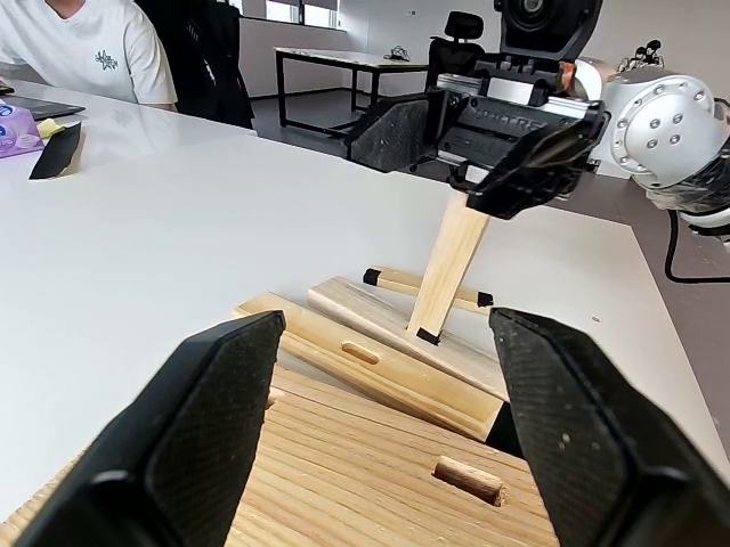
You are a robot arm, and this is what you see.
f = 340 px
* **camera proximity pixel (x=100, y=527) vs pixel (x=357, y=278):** Pixel (x=100, y=527)
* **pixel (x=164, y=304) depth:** 302 millimetres
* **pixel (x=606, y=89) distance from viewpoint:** 202 millimetres
